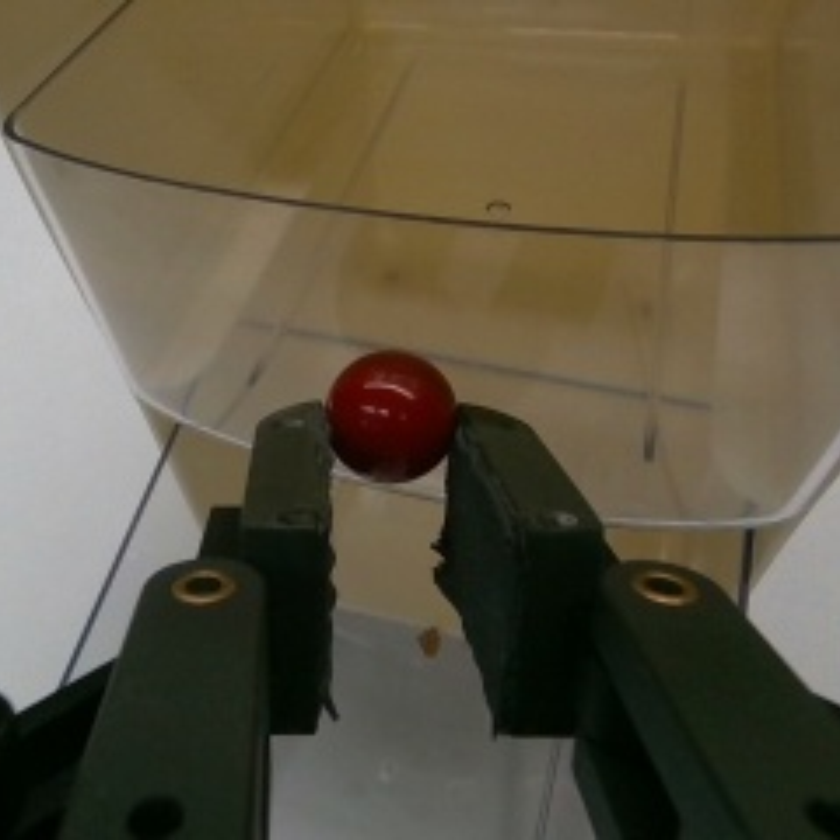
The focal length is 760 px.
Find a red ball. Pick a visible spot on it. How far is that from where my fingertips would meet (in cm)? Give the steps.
Where the fingertips would meet: at (387, 463), depth ~ 11.2 cm
Red ball: at (393, 404), depth ~ 10.1 cm
Ahead = object depth - fingertip depth = 10.1 - 11.2 = -1.1 cm
Right of the fingertips ~ 0.0 cm
Down from the fingertips ~ -0.9 cm
Straight-line distance = sqrt(ahead**2 + right**2 + down**2) = sqrt((-1.1)**2 + 0.0**2 + (-0.9)**2) = 1.4 cm
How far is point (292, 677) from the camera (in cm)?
7.8
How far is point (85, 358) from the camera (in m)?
0.314
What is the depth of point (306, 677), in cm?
7.8
